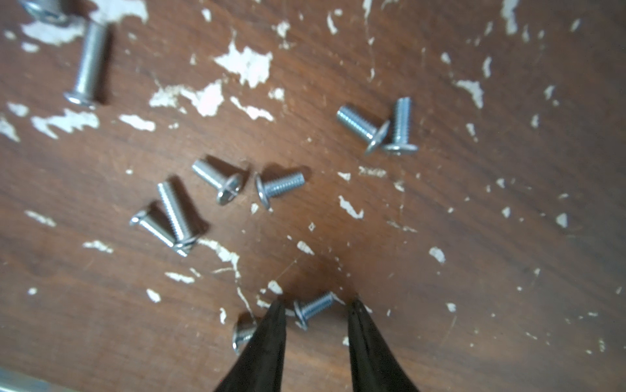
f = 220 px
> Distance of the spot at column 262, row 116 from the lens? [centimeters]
approximately 7.2 centimeters
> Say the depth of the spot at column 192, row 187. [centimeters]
approximately 8.0 centimeters
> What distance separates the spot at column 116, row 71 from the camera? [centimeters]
approximately 6.8 centimeters
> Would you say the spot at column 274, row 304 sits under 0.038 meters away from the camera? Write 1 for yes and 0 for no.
0
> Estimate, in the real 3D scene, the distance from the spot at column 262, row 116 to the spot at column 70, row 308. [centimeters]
approximately 11.7 centimeters
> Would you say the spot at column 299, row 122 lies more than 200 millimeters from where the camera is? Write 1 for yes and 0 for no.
0
